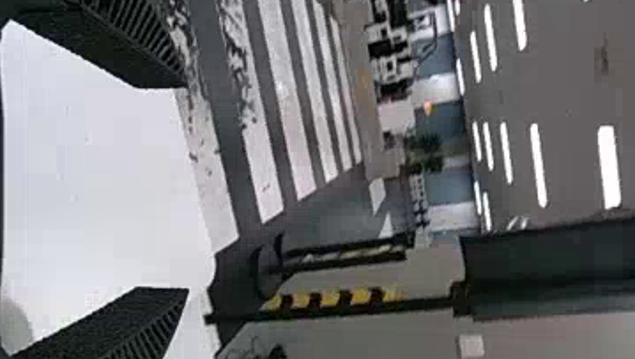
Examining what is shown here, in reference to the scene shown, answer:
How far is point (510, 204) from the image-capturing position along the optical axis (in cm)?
827.4

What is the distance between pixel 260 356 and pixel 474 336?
120.3 centimetres

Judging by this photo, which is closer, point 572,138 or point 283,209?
point 283,209

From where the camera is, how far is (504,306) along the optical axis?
1.38 metres

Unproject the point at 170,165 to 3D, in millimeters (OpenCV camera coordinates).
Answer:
(-212, -20, 560)

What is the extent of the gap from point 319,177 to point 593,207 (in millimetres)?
2917

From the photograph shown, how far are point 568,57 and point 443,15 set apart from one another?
11.08 m

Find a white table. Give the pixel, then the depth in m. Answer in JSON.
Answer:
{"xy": [103, 188], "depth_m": 0.442}

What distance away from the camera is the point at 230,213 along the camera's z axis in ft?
7.10

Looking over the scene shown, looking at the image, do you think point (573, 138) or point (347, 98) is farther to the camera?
point (347, 98)

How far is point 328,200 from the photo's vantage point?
4.05m

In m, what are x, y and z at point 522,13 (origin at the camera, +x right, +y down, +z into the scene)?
(2.932, -2.380, 5.439)

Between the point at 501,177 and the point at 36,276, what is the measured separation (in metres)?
9.79

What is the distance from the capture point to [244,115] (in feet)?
8.25

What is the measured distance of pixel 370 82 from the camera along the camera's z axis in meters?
7.54

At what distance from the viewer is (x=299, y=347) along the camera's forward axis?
94.58 inches

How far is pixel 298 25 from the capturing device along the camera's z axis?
156.91 inches

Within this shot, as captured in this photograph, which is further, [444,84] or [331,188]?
[444,84]
